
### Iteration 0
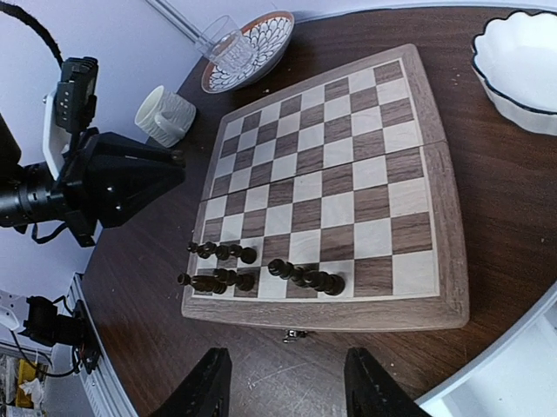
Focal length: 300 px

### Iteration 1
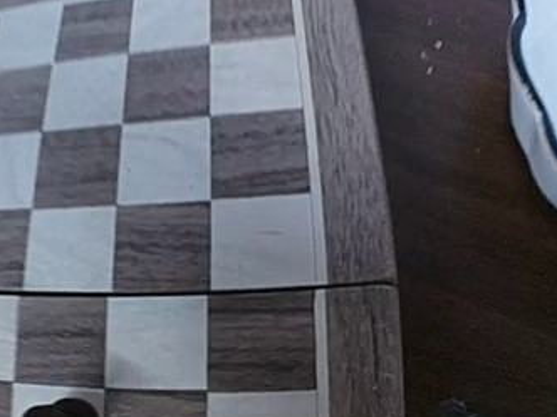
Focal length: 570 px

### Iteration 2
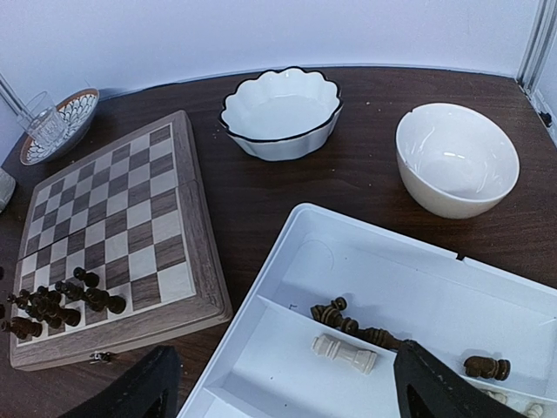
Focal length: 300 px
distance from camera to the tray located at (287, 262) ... 9.6 inches
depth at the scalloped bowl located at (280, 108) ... 14.3 inches
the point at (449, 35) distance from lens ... 14.3 inches
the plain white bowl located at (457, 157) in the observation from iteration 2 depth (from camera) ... 10.4 inches
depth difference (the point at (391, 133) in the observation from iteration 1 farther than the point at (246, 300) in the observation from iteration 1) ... 1.7 inches
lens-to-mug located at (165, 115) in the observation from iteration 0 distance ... 18.9 inches
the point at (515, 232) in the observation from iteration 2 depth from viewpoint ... 9.0 inches
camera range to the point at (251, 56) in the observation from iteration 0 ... 18.7 inches
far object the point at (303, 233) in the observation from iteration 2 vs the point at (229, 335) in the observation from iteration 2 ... The point at (303, 233) in the observation from iteration 2
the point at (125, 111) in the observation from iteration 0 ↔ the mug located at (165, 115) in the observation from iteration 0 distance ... 10.6 inches
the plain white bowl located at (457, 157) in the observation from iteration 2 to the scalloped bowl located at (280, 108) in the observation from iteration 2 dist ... 8.7 inches
